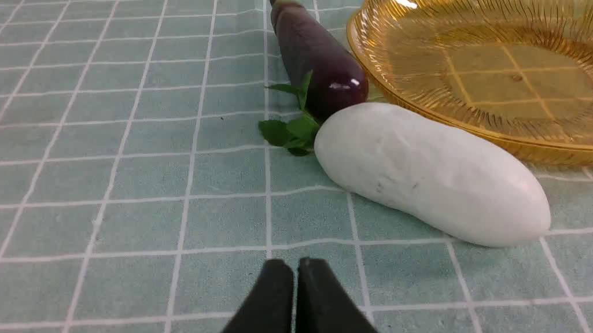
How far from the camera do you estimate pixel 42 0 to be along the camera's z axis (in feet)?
1.621

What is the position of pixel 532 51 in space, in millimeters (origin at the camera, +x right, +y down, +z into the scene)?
(183, -89, 412)

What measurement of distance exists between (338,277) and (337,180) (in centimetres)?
5.7

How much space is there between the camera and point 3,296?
25.1 centimetres

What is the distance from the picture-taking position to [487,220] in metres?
0.246

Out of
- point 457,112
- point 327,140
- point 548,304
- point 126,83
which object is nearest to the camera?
point 548,304

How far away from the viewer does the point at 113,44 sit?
430 millimetres

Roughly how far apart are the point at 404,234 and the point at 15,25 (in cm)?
38.9

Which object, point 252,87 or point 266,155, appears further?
point 252,87

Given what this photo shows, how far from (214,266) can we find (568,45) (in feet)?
1.086

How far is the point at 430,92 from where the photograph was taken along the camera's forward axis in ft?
1.216

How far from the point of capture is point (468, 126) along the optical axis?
30.0 cm

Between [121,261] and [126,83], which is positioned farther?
[126,83]

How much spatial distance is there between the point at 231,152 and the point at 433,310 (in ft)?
0.502

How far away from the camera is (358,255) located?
0.870ft

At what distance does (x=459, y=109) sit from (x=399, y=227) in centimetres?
11.8

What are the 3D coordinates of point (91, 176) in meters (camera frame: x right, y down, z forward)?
(-0.124, 0.006, 0.313)

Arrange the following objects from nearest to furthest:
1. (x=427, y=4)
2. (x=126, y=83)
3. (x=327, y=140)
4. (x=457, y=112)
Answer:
1. (x=327, y=140)
2. (x=457, y=112)
3. (x=126, y=83)
4. (x=427, y=4)

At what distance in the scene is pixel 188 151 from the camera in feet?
1.072

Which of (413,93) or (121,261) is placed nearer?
(121,261)

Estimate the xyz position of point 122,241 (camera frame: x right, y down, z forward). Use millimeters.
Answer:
(-92, 40, 276)

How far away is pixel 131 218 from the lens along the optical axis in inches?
11.31

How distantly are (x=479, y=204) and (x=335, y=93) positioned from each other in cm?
11.1
